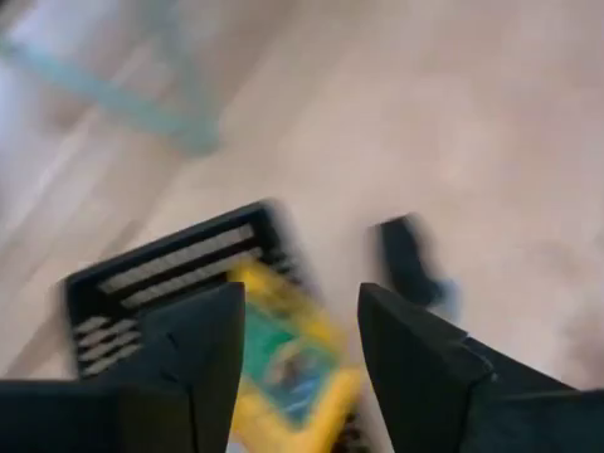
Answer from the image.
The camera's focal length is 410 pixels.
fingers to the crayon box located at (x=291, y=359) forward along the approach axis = 0.040 m
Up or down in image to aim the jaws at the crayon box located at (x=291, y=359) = down
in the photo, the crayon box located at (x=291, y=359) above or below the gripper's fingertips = below
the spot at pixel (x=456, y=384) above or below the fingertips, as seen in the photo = below
